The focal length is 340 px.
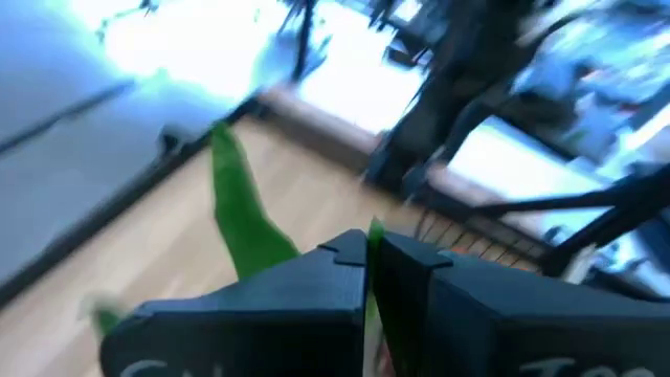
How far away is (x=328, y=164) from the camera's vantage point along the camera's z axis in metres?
0.777

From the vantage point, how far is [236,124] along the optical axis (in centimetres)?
80.1

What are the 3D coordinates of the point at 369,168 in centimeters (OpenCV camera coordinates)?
(7.1, -5.5, 76.9)

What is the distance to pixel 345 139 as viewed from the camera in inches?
32.94

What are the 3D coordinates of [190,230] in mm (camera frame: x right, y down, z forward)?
(-255, 66, 583)

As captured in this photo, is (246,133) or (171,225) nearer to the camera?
(171,225)

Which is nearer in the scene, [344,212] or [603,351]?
[603,351]

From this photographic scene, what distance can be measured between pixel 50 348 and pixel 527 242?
80.8 cm

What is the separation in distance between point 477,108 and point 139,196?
565 millimetres

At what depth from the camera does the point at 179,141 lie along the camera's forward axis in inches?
27.30

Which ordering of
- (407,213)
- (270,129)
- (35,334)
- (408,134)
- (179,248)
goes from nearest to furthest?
(35,334)
(179,248)
(408,134)
(407,213)
(270,129)

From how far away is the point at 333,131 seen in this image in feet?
2.789

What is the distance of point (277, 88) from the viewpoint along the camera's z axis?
3.040ft

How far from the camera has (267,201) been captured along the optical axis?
66.5 cm

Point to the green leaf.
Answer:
(243, 214)

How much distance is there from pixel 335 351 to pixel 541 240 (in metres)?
0.774

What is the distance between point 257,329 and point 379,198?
2.314 feet

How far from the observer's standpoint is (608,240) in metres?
0.575
